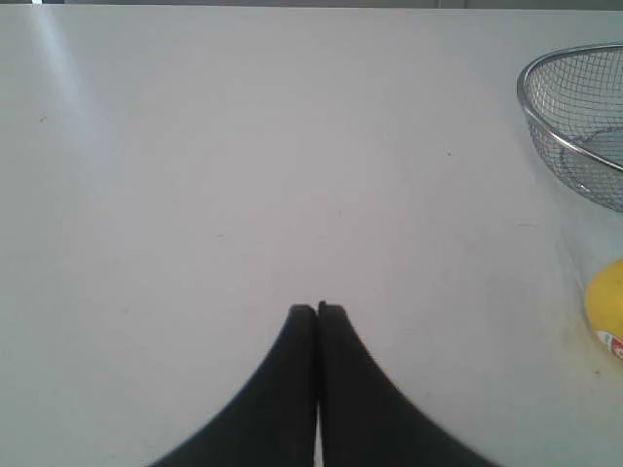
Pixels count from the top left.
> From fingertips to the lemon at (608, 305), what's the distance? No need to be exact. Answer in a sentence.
I estimate 202 millimetres.
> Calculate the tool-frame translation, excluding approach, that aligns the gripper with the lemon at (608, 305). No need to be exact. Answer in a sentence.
Go 153 millimetres right and 61 millimetres down.
